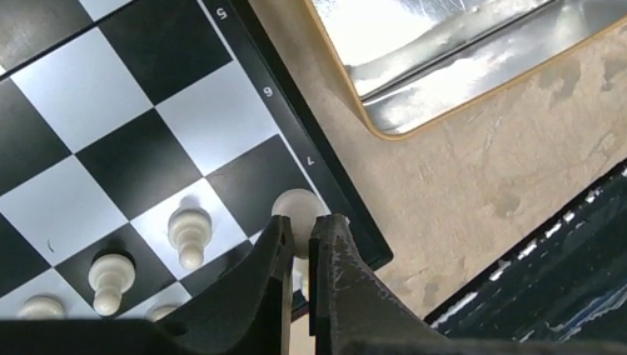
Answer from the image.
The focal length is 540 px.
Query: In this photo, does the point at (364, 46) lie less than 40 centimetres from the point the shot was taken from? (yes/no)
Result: Yes
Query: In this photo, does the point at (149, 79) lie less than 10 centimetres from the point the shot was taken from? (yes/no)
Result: No
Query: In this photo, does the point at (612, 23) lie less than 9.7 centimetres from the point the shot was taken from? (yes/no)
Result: No
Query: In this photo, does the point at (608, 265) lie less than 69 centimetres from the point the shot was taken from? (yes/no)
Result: Yes
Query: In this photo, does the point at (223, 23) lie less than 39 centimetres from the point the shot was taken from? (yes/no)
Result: Yes
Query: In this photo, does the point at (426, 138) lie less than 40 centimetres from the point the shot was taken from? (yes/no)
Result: Yes
